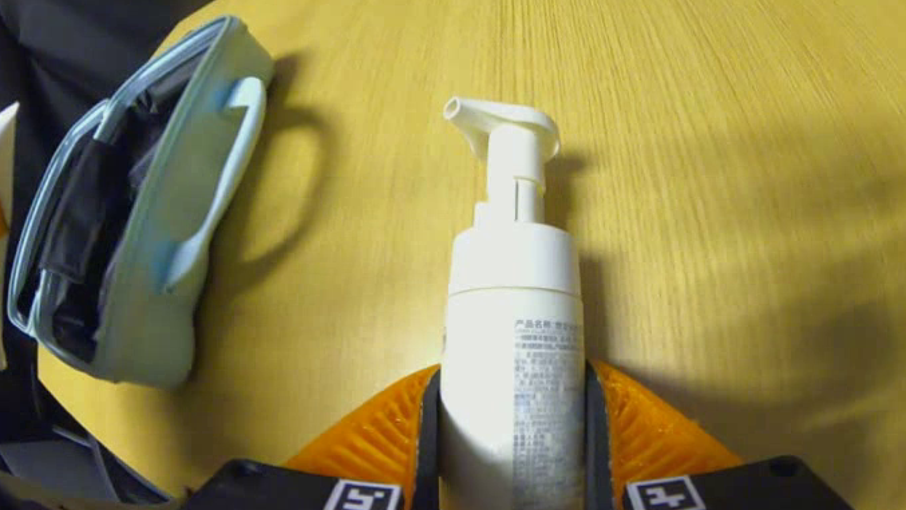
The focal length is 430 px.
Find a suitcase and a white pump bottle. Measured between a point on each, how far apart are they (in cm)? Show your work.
Suitcase: pixel (170, 241), depth ≈ 20.2 cm
White pump bottle: pixel (513, 348), depth ≈ 11.6 cm
Gap across the image ≈ 21.0 cm
Depth gap = 20.2 − 11.6 = 8.6 cm
Straight-line distance = √(gap across the image² + depth gap²) = √(21.0² + 8.6²) = 22.7 cm
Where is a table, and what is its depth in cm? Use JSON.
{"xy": [794, 106], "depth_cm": 18.9}
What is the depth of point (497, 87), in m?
0.25
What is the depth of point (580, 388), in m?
0.12
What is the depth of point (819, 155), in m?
0.17
